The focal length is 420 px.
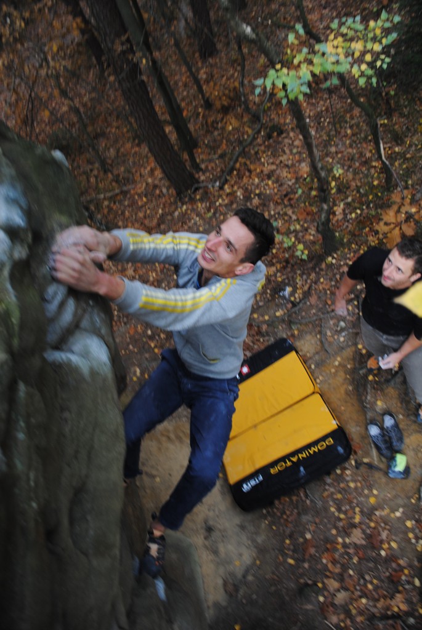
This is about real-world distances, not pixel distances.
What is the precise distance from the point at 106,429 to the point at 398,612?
3.64 metres

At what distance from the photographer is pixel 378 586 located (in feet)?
13.5

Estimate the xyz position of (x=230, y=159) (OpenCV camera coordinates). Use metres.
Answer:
(0.40, -3.23, 8.59)

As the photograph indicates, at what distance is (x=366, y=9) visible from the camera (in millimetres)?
8930

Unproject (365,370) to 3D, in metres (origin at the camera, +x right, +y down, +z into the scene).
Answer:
(1.94, 0.70, 5.24)

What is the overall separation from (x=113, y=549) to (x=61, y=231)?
1.84 metres

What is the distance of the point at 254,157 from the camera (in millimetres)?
8211

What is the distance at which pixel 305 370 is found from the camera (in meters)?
5.18

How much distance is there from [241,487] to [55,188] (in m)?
3.66

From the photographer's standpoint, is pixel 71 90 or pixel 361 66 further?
pixel 71 90

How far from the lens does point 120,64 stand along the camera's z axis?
6.46 m

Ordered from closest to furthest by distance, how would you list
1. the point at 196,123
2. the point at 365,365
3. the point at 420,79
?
1. the point at 365,365
2. the point at 420,79
3. the point at 196,123

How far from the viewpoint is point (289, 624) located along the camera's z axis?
4.02 meters

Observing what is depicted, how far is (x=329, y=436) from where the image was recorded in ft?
15.2

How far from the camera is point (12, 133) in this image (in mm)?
2438

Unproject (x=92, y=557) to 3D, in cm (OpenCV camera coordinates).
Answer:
(-64, 130, 222)

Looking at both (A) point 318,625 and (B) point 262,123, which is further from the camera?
(B) point 262,123

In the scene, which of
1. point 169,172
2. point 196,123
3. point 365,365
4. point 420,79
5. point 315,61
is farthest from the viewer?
point 196,123

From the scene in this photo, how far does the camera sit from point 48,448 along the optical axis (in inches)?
74.2

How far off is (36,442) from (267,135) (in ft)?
26.4

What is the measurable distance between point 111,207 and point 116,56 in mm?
3441

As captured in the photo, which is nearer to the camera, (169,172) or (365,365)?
(365,365)

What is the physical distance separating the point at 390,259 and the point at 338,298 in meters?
1.30
